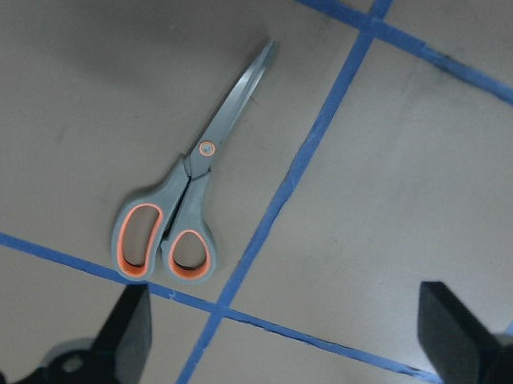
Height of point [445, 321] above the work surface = 18.9 cm
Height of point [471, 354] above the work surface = 20.4 cm
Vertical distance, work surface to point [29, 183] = 0.0 cm
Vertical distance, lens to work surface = 28.3 cm
